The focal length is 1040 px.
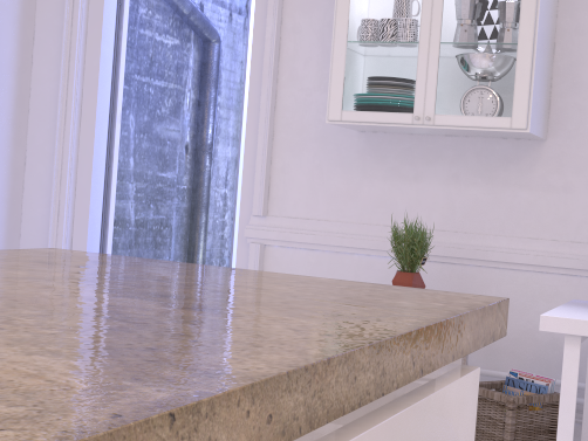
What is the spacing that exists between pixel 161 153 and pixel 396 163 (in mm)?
1568

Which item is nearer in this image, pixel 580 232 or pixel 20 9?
pixel 580 232

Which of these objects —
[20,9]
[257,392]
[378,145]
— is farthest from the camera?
[20,9]

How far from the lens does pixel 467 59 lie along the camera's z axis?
157 inches

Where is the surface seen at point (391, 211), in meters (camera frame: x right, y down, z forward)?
(0.42, -0.04, 4.52)

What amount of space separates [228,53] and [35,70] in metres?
1.12

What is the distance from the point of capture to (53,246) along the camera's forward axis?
518cm

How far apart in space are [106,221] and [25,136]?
0.60 m

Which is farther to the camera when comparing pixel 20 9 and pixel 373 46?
pixel 20 9

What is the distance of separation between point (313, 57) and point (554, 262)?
1.40 m

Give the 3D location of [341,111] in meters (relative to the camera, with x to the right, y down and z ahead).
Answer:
(0.19, -0.44, 4.20)

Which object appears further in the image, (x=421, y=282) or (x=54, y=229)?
(x=54, y=229)

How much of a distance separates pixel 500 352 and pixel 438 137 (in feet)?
3.10

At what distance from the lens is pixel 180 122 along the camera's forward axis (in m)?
5.64

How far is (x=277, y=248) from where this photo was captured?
4.74 metres

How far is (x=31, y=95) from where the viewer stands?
17.3 feet

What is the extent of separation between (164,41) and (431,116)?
200 centimetres

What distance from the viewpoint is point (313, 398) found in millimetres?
659

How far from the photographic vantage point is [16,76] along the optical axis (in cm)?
516

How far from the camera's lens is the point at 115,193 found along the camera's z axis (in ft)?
17.6

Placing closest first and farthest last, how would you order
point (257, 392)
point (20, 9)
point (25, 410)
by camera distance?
point (25, 410)
point (257, 392)
point (20, 9)

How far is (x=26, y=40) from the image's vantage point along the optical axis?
17.1 feet

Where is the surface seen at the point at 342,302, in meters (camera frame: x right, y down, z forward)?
(0.05, 0.08, 1.04)
